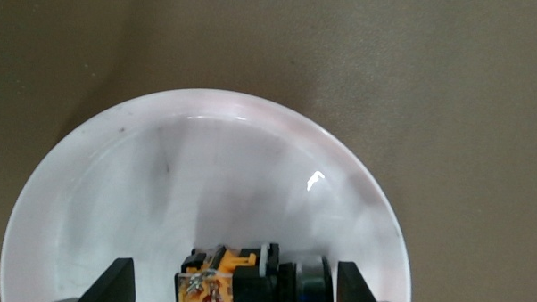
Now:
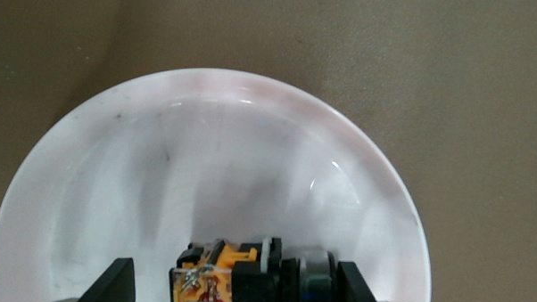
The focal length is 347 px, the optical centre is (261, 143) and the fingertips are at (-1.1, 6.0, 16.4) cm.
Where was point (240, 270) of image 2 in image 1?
[240, 274]
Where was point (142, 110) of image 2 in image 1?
[144, 125]
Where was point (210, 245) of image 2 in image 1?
[212, 251]
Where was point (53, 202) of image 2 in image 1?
[60, 209]
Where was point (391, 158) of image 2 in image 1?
[376, 173]
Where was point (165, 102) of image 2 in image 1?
[166, 117]
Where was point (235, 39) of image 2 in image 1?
[232, 60]
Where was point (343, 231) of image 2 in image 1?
[333, 239]
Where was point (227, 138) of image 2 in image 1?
[225, 152]
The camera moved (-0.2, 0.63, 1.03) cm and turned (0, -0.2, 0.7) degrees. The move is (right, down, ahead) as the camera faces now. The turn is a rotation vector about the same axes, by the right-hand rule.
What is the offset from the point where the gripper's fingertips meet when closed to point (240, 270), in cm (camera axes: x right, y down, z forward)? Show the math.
Same point in image 1: (240, 274)
Lens distortion: small
Corrected for the turn = (240, 274) rotated by (0, 0.2, -0.7) degrees = (243, 274)
Shift in y = 274 − 270 = 4 px, too small to triangulate
Depth ≈ 12.6 cm
Right of the camera = (x − centre x) × depth ÷ focal length = (240 − 261) × 12.6 ÷ 347 = -0.8 cm
Down from the camera = (y − centre y) × depth ÷ focal length = (270 − 143) × 12.6 ÷ 347 = 4.6 cm
From the fingertips = (right, down, depth) − fingertips = (-0.8, 4.6, 12.6) − (-1.1, 6.0, 16.4) = (0.3, -1.4, -3.8) cm
Would closing now pinch that exact spot? maybe
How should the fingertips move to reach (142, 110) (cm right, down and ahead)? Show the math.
Same point in image 1: (144, 125)
Lens distortion: small
Corrected for the turn = (144, 125) rotated by (0, 0.2, -0.7) degrees = (145, 126)
Shift in y = 126 − 110 = 16 px
Pixels from centre = 126 − 143 = -17 px
Depth = (focal length × move down − pixels from centre × move ahead) ÷ shift = (347 × 0.63 − (-17) × 1.03) ÷ 16 = (218.61 − (-17.51)) ÷ 16 = 236.12 ÷ 16 = 14.8 cm
Right of the camera = (x − centre x) × depth ÷ focal length = (142 − 261) × 14.8 ÷ 347 = -5.1 cm
Down from the camera = (y − centre y) × depth ÷ focal length = (110 − 143) × 14.8 ÷ 347 = -1.4 cm
From the fingertips = (right, down, depth) − fingertips = (-5.1, -1.4, 14.8) − (-1.1, 6.0, 16.4) = (-4.0, -7.4, -1.6) cm
Would closing now pinch that exact spot? no
